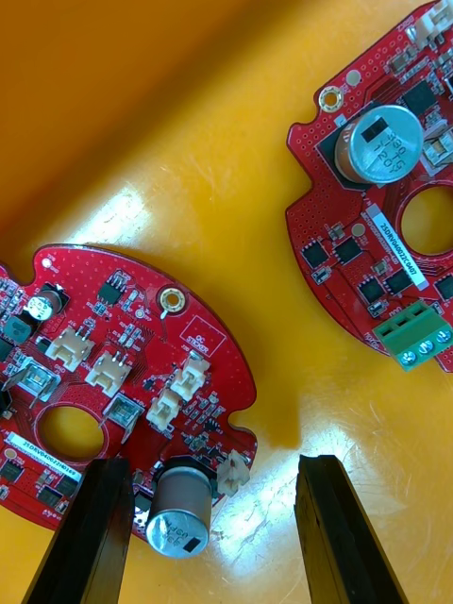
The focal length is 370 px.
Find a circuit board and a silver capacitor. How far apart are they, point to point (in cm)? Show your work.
Circuit board: pixel (124, 378), depth ≈ 9.5 cm
Silver capacitor: pixel (180, 514), depth ≈ 8.7 cm
Difference across the image ≈ 3.4 cm
Depth difference = 9.5 − 8.7 = 0.8 cm
Total distance = √(difference across the image² + depth difference²) = √(3.4² + 0.8²) = 3.5 cm
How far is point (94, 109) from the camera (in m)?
0.086
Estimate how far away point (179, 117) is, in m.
0.097
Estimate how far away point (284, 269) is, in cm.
10.6
